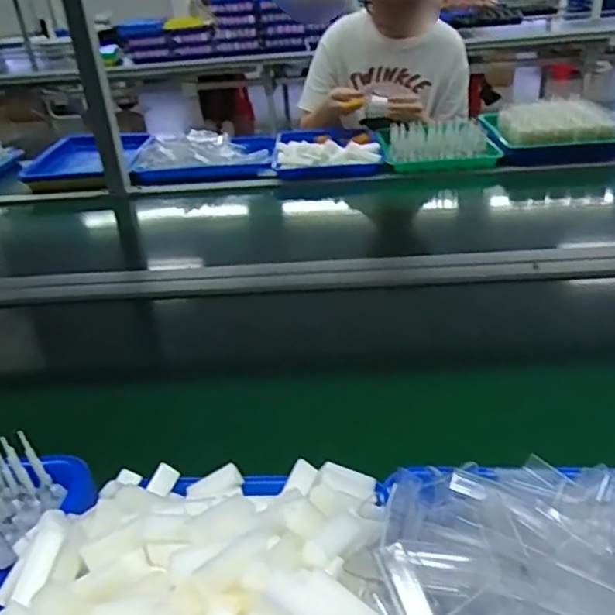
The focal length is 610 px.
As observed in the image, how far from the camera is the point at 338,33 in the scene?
169.6 cm

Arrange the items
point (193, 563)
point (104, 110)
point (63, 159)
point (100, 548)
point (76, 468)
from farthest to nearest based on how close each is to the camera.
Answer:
point (63, 159)
point (104, 110)
point (76, 468)
point (100, 548)
point (193, 563)

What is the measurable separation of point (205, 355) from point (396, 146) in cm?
65.7

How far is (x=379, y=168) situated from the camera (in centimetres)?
138.7

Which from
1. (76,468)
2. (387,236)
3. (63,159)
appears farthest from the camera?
(387,236)

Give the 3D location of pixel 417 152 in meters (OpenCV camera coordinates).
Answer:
(0.257, -0.362, 1.411)

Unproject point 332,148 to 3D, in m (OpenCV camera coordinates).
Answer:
(0.057, -0.359, 1.367)

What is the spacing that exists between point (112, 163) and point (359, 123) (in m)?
0.773

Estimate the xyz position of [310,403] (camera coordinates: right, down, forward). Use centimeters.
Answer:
(0.7, 23.3, 147.6)

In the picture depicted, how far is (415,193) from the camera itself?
67.97 inches

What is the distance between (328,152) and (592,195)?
2.112 feet

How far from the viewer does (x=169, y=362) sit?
130.9cm

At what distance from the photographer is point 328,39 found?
1.713m

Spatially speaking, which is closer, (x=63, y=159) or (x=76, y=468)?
(x=76, y=468)

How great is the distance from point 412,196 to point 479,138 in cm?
37.8

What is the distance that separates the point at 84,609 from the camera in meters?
0.336

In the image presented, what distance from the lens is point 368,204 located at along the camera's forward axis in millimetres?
1905

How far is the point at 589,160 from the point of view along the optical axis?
1.359 m

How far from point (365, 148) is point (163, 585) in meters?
1.214

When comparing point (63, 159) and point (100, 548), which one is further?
point (63, 159)

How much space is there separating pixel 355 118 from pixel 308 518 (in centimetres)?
158.7

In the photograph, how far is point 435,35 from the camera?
1.676 metres

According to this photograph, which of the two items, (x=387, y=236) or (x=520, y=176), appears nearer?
(x=520, y=176)
